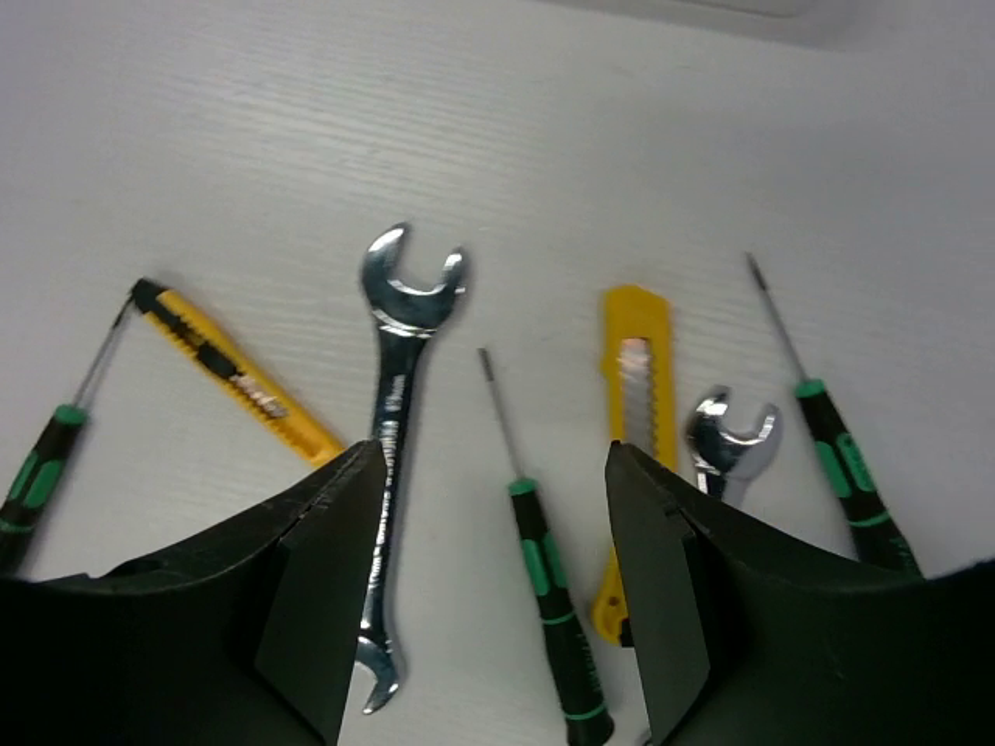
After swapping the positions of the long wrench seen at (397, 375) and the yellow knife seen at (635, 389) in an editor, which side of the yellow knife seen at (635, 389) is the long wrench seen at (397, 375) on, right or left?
right

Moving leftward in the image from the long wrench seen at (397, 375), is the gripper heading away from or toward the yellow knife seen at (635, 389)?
away from

